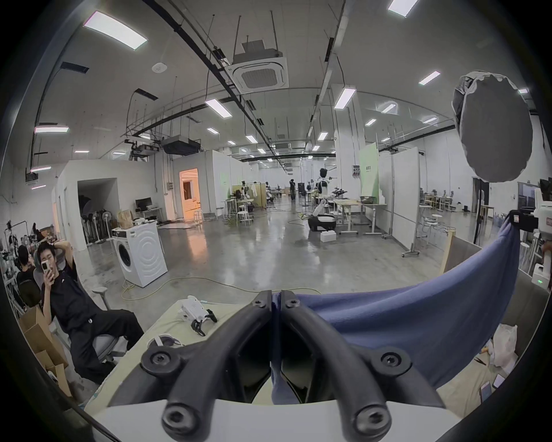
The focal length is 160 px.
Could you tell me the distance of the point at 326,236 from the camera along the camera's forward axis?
3264mm

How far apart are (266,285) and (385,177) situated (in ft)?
11.00

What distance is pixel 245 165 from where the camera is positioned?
707.0cm

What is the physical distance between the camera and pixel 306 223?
15.967ft

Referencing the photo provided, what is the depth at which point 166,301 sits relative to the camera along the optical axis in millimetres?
1500

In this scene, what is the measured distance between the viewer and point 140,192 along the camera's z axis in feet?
17.12

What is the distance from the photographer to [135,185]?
494.2cm

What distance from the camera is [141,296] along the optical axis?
1499 mm

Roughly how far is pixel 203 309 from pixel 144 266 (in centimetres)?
177.2

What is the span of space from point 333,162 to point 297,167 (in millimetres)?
1592

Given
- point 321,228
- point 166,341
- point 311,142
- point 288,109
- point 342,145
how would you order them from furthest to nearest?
point 311,142
point 288,109
point 342,145
point 321,228
point 166,341

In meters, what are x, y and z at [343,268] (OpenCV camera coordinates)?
(0.976, 0.686, 2.179)

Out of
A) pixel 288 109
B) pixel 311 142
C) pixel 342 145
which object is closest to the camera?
pixel 342 145

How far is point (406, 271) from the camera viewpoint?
5.753ft

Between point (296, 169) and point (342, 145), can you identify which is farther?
point (296, 169)

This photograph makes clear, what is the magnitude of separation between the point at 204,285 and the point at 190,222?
4839 millimetres

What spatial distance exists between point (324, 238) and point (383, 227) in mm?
1590

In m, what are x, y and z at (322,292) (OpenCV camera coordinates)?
(0.523, 0.817, 1.708)

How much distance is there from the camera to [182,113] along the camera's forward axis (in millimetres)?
3562

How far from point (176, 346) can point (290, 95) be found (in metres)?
7.07

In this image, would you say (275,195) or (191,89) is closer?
(191,89)

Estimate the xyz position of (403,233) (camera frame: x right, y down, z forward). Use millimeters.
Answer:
(2382, 228, 2463)

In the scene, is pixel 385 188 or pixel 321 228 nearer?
pixel 385 188
